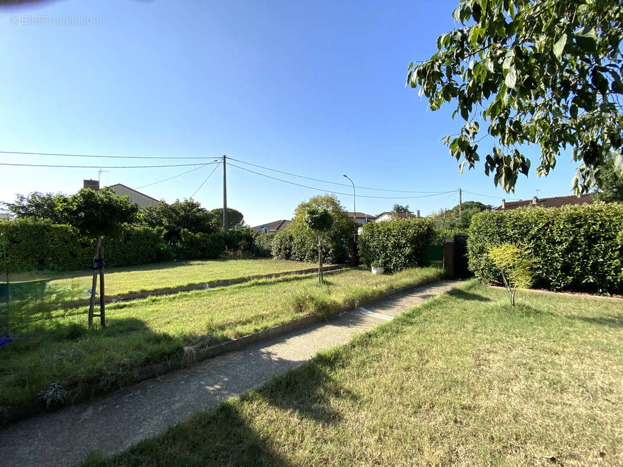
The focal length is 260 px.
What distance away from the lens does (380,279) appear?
894 cm

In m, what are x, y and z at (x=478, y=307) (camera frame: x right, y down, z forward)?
(3.63, 1.61, 5.72)

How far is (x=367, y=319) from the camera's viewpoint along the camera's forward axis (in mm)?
5230

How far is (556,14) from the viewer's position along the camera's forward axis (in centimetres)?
162

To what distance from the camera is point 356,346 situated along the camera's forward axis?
3.74 m

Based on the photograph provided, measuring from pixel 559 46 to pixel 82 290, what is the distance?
358 inches

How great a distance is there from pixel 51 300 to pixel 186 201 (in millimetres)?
17857

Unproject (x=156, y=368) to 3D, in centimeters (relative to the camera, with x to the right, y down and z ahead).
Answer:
(-184, 160, 312)

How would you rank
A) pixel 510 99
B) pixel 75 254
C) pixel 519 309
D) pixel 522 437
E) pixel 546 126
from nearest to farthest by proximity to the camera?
1. pixel 510 99
2. pixel 522 437
3. pixel 546 126
4. pixel 519 309
5. pixel 75 254

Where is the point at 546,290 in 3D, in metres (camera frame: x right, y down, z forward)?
(6.67, 1.62, 7.46)

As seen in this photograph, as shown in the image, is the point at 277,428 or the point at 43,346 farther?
the point at 43,346

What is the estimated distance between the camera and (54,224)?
13.1m

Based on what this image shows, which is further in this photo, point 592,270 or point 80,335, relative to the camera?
point 592,270

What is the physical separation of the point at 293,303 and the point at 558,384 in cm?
394

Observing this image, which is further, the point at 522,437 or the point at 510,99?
the point at 522,437

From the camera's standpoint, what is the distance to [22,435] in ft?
7.23

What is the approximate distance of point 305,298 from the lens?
17.6ft

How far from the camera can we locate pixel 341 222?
14406mm

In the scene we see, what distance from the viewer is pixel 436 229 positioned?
1186cm

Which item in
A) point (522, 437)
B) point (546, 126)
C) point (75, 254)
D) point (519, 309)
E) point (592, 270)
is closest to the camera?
point (522, 437)

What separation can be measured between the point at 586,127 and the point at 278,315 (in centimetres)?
476

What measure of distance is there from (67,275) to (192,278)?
6.09m

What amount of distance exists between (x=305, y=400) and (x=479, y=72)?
298cm
